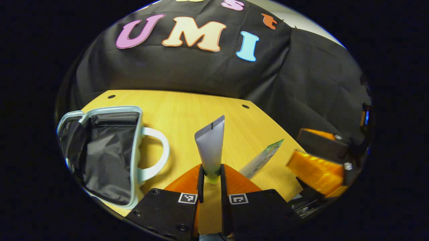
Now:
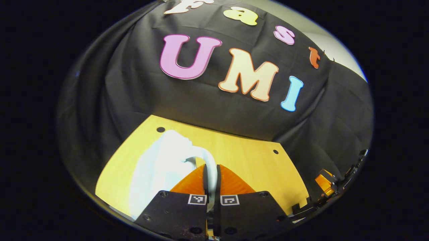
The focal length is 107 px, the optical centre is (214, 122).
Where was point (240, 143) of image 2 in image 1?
[195, 98]
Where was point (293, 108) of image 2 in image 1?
[252, 58]
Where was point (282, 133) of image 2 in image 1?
[251, 89]
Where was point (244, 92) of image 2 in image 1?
[189, 44]
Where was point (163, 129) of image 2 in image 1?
[114, 96]
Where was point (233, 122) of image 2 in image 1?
[184, 77]
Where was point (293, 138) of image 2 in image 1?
[266, 95]
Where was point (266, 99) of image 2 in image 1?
[217, 49]
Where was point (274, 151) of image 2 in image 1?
[244, 106]
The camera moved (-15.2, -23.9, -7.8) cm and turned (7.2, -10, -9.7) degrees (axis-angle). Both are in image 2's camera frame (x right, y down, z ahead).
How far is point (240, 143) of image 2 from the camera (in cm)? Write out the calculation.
Match in image 1: (195, 98)
Lens distortion: too large to triangulate
Depth ≈ 67.0 cm
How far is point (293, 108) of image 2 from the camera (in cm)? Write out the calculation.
Match in image 1: (252, 58)
Lens distortion: too large to triangulate
Depth ≈ 66.8 cm
